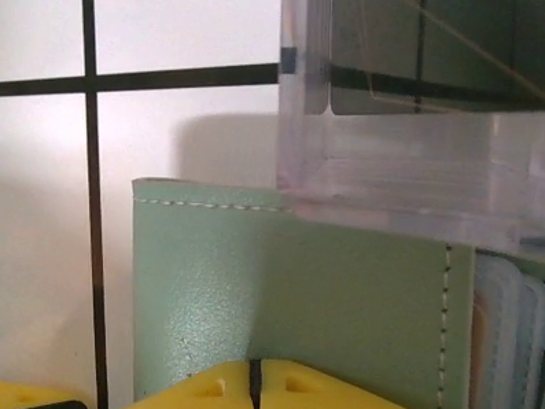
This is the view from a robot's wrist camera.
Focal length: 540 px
1. From the flat sage-green bifold card holder at (276, 268), how far is the spot at (360, 238)?
About 0.014 metres.
2. Is the spot at (173, 154) farther from the camera than the spot at (367, 227), or is it the other way around?
My answer is the spot at (173, 154).
3. Which of the two, the spot at (58, 205) or the spot at (184, 212), is further from the camera?
Probably the spot at (58, 205).
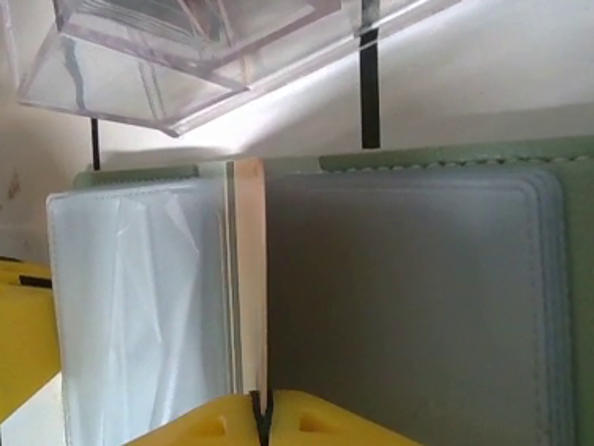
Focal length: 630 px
4. From the spot at (33, 421), how far is the spot at (567, 204)?
About 0.213 metres.
5. Which of the two, the spot at (567, 204) or the spot at (160, 388), is further from the camera?
Probably the spot at (160, 388).
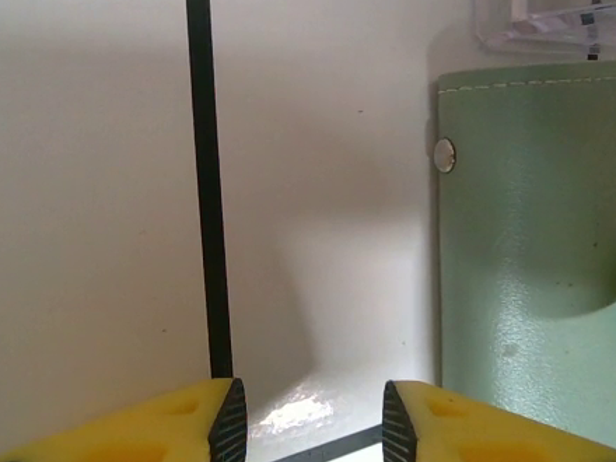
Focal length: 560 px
6. From the tiny shiny metal snap at (445, 154), how far is the spot at (177, 51)?
About 0.054 metres.
7. Which of the two, the white tiles at (30, 144) or the tiny shiny metal snap at (445, 154), is further from the camera?
Probably the tiny shiny metal snap.
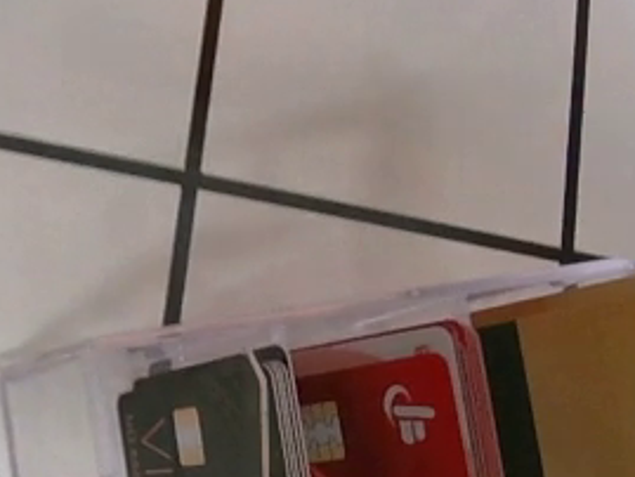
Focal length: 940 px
8. From the spot at (102, 55), how far is the spot at (435, 279)?
About 0.095 metres.
9. Which of the two, the spot at (100, 355) or the spot at (338, 400), is further from the camera?
Probably the spot at (100, 355).
